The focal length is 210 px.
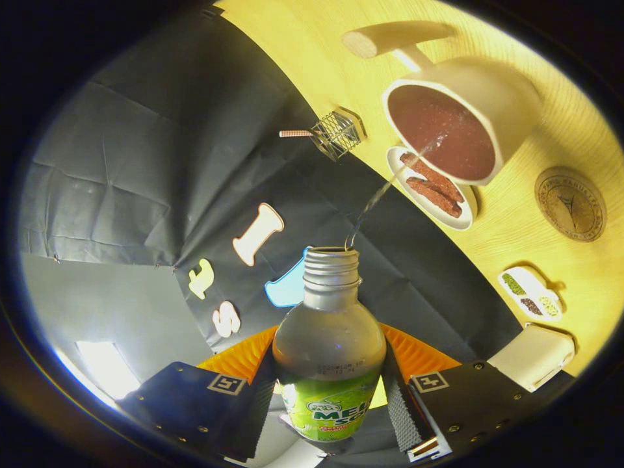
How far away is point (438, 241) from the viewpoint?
53.4cm

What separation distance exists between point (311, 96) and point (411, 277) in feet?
2.03

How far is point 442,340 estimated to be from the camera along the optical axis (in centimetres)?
46.2

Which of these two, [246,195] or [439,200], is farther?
[246,195]

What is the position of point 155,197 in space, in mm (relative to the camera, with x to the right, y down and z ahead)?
(-765, -208, 819)

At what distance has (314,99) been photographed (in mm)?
422

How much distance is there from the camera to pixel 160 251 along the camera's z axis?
3.819 feet

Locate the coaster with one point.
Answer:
(569, 204)

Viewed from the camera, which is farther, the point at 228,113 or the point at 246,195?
the point at 246,195

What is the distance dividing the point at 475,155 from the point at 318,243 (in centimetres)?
65.7

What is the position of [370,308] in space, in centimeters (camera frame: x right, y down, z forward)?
(17.5, 26.1, 59.8)

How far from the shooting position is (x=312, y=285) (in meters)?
0.10

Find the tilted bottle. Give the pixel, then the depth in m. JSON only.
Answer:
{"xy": [329, 354], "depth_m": 0.085}

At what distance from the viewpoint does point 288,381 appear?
92 millimetres

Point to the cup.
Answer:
(480,103)

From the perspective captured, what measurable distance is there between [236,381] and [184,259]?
143.0 cm

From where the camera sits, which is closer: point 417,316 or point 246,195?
point 417,316

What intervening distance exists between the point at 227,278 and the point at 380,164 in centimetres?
86.7

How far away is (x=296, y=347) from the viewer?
0.09 metres

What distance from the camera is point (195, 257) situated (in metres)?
1.15
